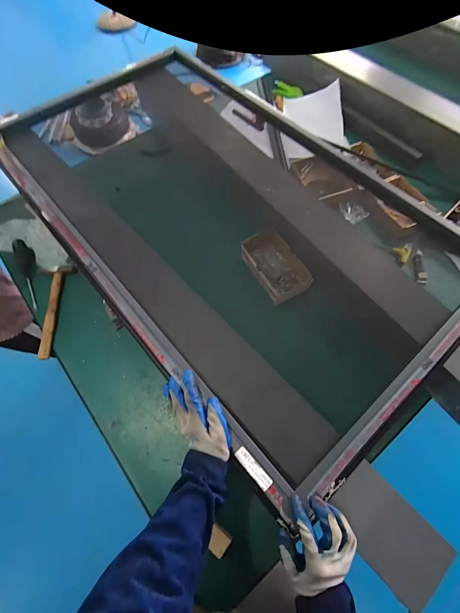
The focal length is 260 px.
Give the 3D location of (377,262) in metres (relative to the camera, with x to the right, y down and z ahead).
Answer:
(0.391, -0.113, 0.679)

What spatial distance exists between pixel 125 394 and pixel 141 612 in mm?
404

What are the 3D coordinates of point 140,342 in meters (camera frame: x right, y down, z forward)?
(-0.172, 0.073, 0.521)

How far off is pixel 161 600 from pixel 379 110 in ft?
4.294

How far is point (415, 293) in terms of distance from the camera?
0.568 meters

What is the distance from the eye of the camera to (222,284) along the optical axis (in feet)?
3.115

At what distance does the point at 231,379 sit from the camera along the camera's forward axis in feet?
1.639

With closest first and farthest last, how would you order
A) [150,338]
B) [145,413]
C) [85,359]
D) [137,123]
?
1. [150,338]
2. [145,413]
3. [85,359]
4. [137,123]

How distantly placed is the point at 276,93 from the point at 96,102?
1.638 metres

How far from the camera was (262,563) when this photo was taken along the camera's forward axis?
44.6 centimetres

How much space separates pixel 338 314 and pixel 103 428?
59.5 cm

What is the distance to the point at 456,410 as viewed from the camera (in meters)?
0.498

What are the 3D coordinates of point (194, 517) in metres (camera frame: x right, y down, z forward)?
(-0.049, 0.297, 0.349)

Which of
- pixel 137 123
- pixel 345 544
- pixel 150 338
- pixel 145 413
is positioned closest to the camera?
pixel 345 544

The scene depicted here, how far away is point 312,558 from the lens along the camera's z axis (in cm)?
32.9

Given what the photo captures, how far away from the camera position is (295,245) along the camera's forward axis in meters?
0.683

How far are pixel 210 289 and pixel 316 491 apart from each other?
28.03 inches

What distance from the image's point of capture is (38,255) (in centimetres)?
80.6

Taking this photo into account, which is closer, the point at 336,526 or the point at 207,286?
the point at 336,526

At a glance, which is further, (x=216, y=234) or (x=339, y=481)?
(x=216, y=234)

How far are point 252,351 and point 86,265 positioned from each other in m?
0.401

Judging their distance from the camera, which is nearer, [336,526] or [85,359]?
[336,526]

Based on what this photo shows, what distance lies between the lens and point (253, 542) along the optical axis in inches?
18.28
